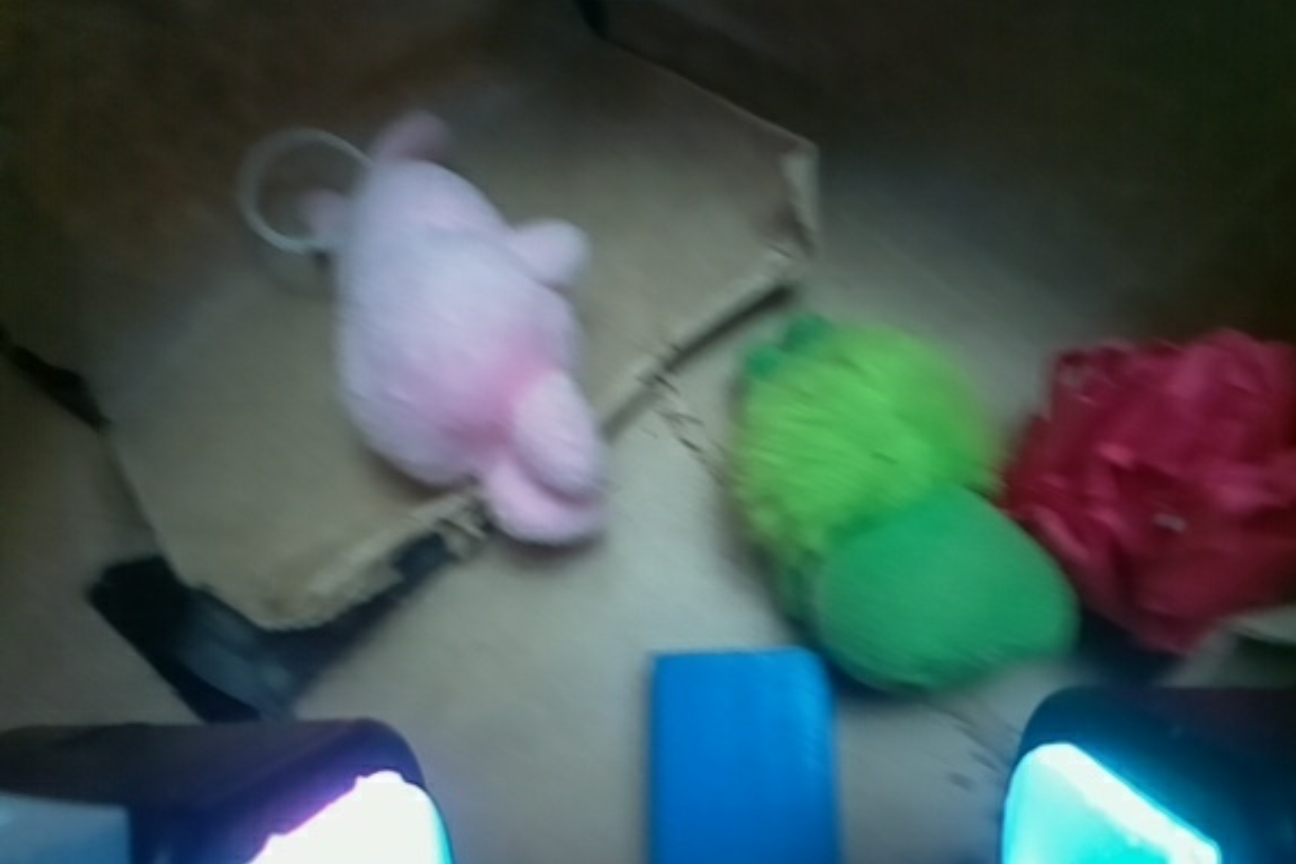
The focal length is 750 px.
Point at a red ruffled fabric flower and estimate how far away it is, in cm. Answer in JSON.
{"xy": [1188, 482], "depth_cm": 9.6}
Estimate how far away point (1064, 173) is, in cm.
13.2
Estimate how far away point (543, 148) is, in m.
0.170
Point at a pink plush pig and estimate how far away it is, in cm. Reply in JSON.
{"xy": [455, 313], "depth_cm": 11.3}
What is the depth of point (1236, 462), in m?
0.092
